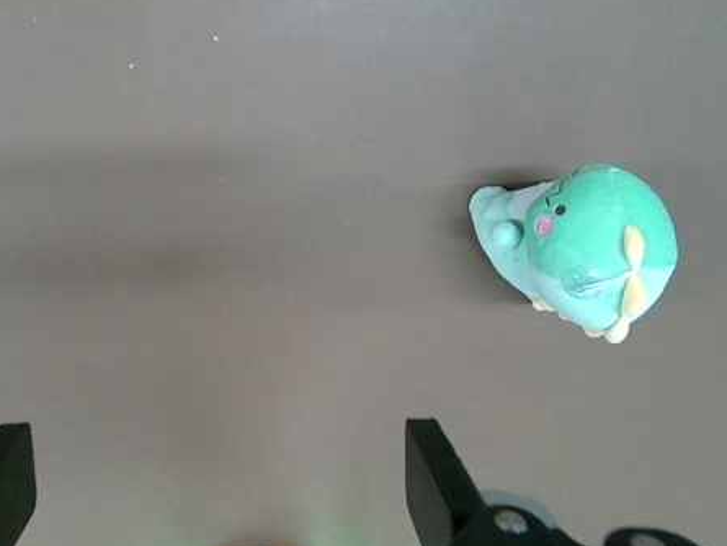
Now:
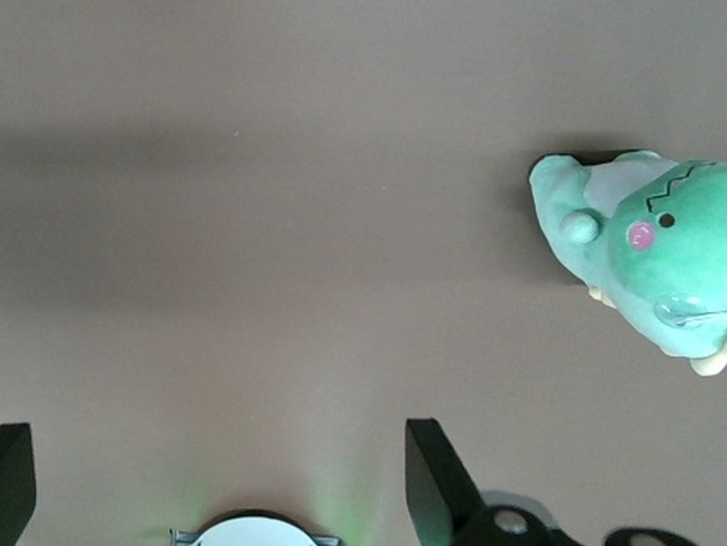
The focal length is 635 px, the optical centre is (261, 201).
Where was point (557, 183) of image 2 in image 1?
[488, 205]
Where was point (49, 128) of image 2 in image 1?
[68, 181]
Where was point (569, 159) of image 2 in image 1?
[498, 188]
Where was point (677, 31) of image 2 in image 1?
[570, 81]
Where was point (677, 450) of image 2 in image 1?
[645, 467]
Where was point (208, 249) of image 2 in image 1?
[201, 283]
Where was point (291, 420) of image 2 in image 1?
[283, 450]
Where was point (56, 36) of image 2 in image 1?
[76, 106]
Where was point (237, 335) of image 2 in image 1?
[230, 365]
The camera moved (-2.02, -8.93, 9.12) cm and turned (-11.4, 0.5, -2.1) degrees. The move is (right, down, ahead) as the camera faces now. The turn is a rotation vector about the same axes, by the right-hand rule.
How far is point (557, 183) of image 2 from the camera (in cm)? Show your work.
In image 1: (488, 205)
Lens distortion: small
With the camera's turn undone = (488, 205) rotated by (11.4, -0.5, 2.1) degrees = (488, 86)
Shift in y = 86 − 183 = -97 px
Pixels from centre = 86 − 201 = -115 px
Depth = (focal length × move down − pixels from centre × move ahead) / shift = (635 × (-8.93) − (-115) × 9.12) / (-97) = (-5670.55 − (-1048.8)) / (-97) = -4621.75 / (-97) = 47.6 cm
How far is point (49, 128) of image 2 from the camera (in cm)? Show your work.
In image 1: (68, 181)
Lens distortion: small
With the camera's turn undone = (68, 181) rotated by (11.4, -0.5, 2.1) degrees = (60, 44)
Shift in y = 44 − 128 = -84 px
Pixels from centre = 44 − 201 = -157 px
Depth = (focal length × move down − pixels from centre × move ahead) / shift = (635 × (-8.93) − (-157) × 9.12) / (-84) = (-5670.55 − (-1431.84)) / (-84) = -4238.71 / (-84) = 50.5 cm
